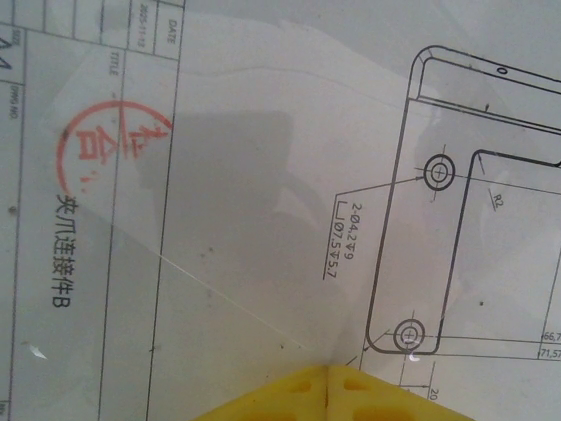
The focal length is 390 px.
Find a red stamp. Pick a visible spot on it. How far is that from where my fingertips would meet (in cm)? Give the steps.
Where the fingertips would meet: at (327, 385), depth: about 9.4 cm
Red stamp: at (112, 129), depth: about 7.4 cm
Forward = object depth - fingertip depth = 7.4 - 9.4 = -2.0 cm
Right of the fingertips: about -4.1 cm
Down from the fingertips: about -5.6 cm
Total distance = sqrt(forward^2 + right^2 + down^2) = sqrt((-2.0)^2 + (-4.1)^2 + (-5.6)^2) = 7.2 cm
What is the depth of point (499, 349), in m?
0.105
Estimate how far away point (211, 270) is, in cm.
8.4
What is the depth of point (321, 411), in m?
0.069
